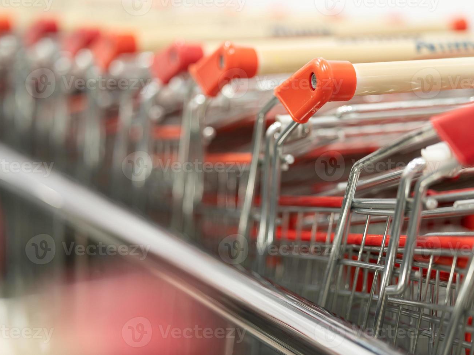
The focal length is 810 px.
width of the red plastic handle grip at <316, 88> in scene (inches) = 1.6
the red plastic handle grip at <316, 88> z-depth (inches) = 29.6
